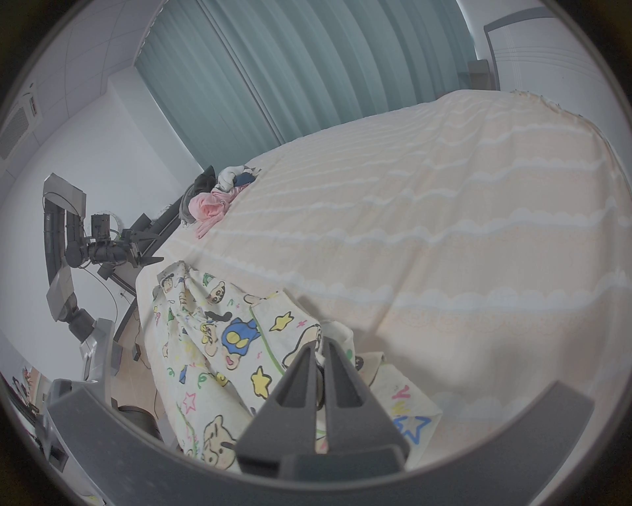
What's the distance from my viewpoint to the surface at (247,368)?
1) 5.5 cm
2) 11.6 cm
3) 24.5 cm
2
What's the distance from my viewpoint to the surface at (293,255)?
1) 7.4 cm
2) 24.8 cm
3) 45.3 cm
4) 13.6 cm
2
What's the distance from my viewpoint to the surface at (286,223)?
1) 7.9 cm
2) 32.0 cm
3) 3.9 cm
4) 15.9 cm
2
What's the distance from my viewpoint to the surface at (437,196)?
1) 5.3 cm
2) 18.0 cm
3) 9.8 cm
2
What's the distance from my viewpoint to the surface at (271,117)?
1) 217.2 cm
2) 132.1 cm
2
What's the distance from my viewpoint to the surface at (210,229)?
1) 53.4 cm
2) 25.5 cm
1
